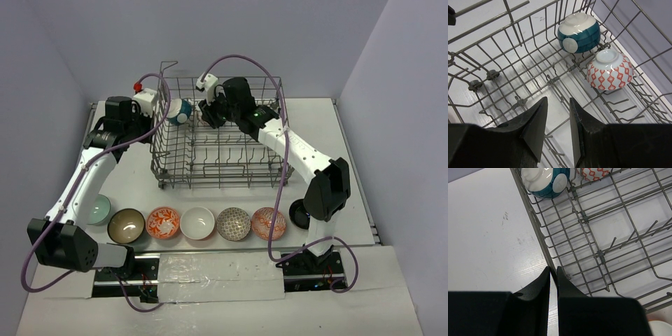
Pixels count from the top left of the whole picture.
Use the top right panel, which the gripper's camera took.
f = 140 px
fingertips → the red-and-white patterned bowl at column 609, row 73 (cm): 19.6
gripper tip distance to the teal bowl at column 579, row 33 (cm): 21.9
